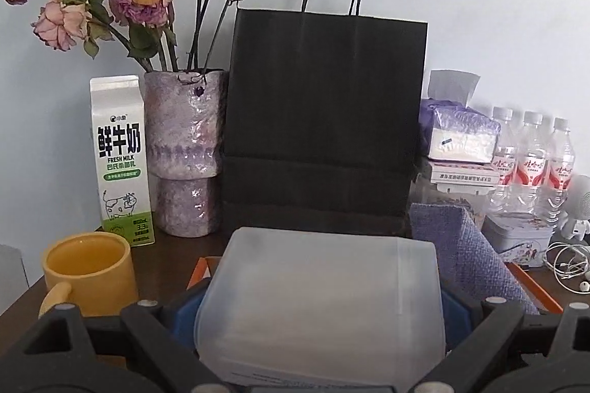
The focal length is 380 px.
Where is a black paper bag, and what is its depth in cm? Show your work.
Position in the image: (326, 118)
Opposite edges: (229, 85), (418, 103)
Apparent size = √((418 - 229)² + (103 - 85)²) = 190 px
True size ≈ 24.5 cm
Distance from the camera = focal length × true size / apparent size = 380 × 24.5 / 190 = 49.0 cm
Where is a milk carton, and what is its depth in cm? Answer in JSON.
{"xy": [121, 164], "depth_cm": 44.8}
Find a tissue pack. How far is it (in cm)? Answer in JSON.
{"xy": [461, 134], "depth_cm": 46.3}
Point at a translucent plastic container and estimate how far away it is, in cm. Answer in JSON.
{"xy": [321, 287], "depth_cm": 12.1}
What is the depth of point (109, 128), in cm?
42.5
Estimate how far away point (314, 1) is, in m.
0.532
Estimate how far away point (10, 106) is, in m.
0.580
